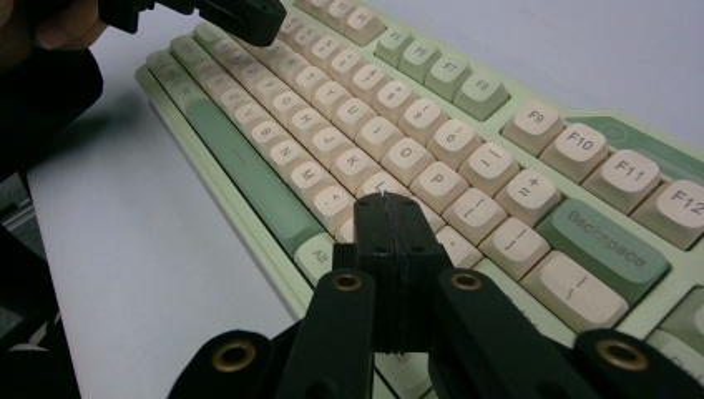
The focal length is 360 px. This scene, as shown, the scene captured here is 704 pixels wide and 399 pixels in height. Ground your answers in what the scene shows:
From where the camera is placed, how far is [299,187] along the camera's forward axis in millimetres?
160

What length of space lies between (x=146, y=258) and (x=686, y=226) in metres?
0.229

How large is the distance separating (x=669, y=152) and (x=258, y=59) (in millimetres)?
209

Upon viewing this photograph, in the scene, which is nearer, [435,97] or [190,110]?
[435,97]

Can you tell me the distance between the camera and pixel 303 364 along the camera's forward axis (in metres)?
0.049

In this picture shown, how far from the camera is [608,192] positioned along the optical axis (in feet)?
0.421

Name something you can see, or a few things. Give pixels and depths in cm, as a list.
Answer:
- Backspace key [601,248]: 11.8 cm

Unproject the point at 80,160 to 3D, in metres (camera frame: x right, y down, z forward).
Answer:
(-0.182, -0.026, 0.241)

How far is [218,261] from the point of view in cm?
18.1

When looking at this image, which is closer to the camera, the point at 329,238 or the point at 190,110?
the point at 329,238

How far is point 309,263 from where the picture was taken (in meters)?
0.141

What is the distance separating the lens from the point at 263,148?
17.8cm

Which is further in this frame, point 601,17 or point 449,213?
point 601,17

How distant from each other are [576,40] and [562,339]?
7.47 inches

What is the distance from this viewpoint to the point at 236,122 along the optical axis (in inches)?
7.57

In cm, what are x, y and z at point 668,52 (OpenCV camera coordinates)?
(17.6, -8.1, 19.9)

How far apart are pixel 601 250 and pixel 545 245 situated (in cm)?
1.6

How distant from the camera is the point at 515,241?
127 millimetres
